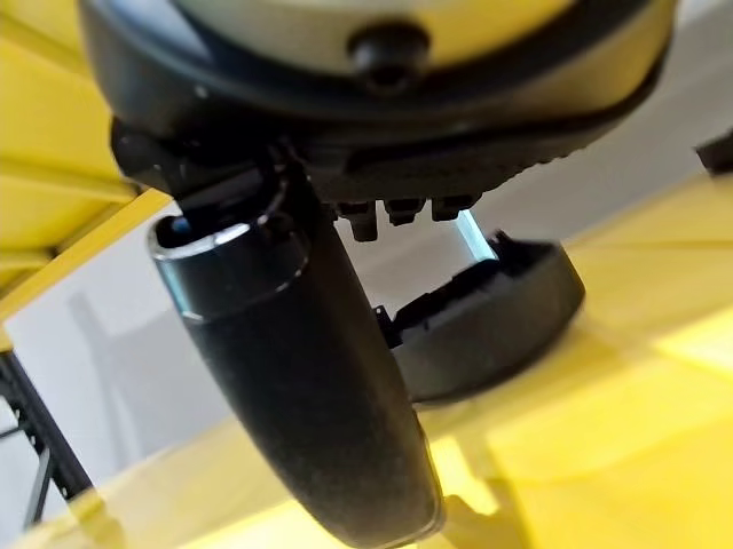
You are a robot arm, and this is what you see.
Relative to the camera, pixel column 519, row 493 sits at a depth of 12.0 cm.
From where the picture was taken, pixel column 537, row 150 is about 5.9 cm away.
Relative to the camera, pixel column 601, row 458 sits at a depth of 11.5 cm.
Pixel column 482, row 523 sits 11.7 cm from the camera.
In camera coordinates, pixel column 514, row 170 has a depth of 6.8 cm.
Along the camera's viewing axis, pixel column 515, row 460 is 13.3 cm out.
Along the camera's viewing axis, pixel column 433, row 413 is 17.8 cm out.
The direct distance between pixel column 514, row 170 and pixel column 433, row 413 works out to 14.2 cm.
